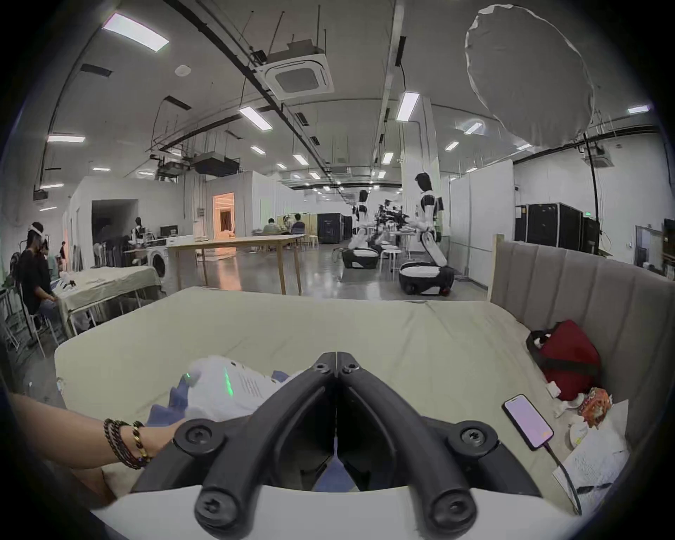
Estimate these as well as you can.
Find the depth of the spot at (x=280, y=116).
371.0 cm.
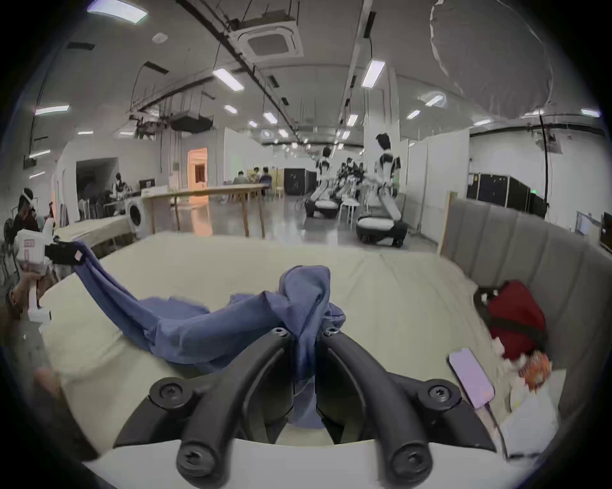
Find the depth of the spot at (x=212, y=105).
588.8 cm.
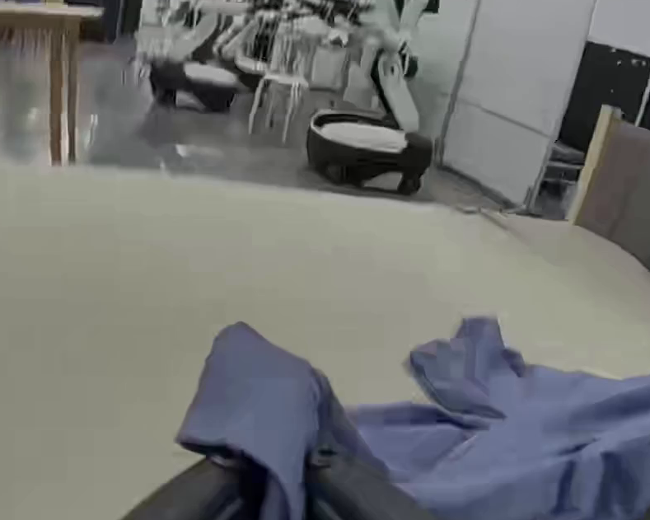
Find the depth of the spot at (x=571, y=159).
380.5 cm.
